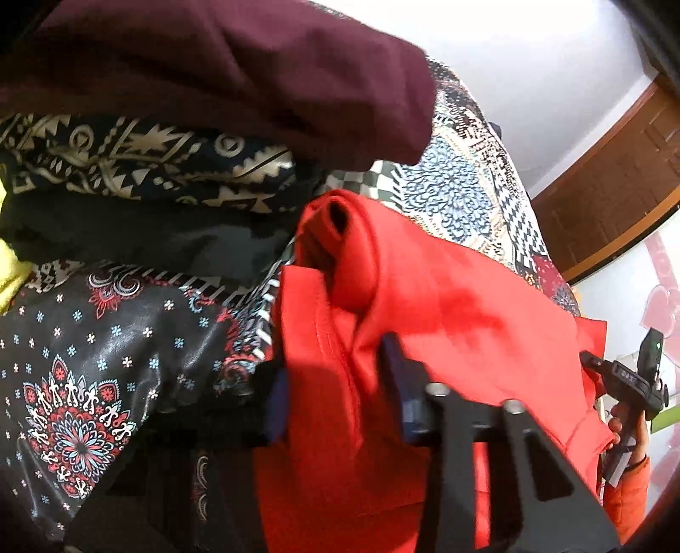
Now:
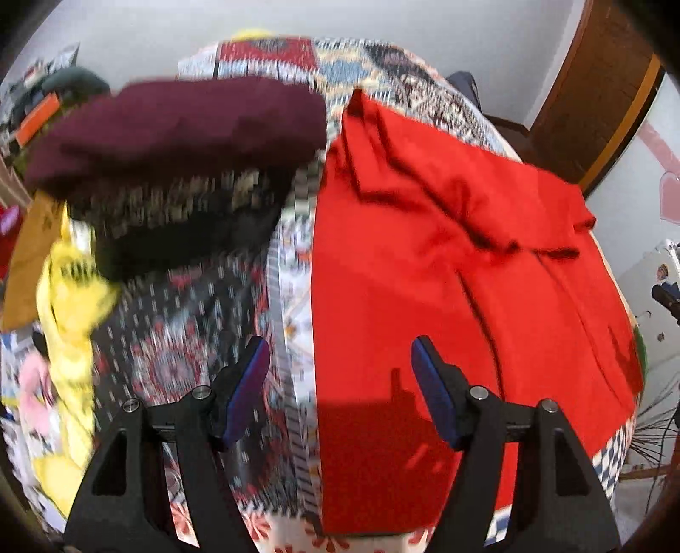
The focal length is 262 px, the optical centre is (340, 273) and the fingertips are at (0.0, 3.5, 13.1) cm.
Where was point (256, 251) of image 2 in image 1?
[231, 287]
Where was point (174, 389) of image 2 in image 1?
[84, 473]
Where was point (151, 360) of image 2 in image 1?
[49, 420]
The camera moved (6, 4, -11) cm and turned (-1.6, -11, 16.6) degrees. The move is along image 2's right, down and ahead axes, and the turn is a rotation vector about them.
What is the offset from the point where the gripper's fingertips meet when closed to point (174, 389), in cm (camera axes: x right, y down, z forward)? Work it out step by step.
In image 1: (84, 473)
Lens distortion: too large to triangulate
Depth: about 19.2 cm
Right of the camera: about -15.7 cm
Down from the camera: about 10.9 cm
Offset = (right, down, depth) - fingertips = (-15.7, 10.9, 19.2) - (0.0, 3.5, 13.1) = (-15.7, 7.4, 6.1) cm
Is that point where the fingertips would close? no
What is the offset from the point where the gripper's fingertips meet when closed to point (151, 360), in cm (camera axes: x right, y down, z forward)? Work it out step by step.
In image 1: (49, 420)
Lens distortion: too large to triangulate
Depth: about 19.2 cm
Right of the camera: about -18.3 cm
Down from the camera: about 8.4 cm
Offset = (right, down, depth) - fingertips = (-18.3, 8.4, 19.2) - (0.0, 3.5, 13.1) = (-18.3, 4.9, 6.1) cm
Is that point where the fingertips would close? no
